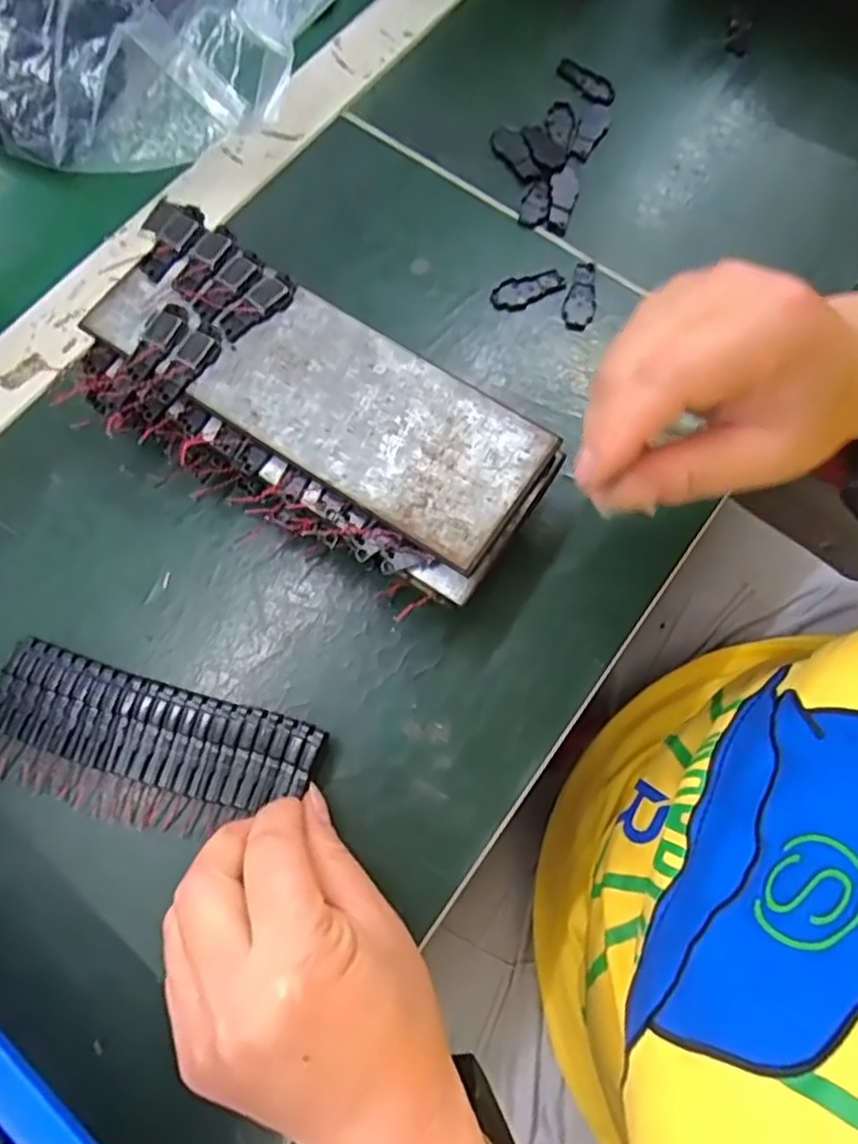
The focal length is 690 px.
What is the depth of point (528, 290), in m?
0.357
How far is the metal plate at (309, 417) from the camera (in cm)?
29.0
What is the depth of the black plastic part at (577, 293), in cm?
35.8
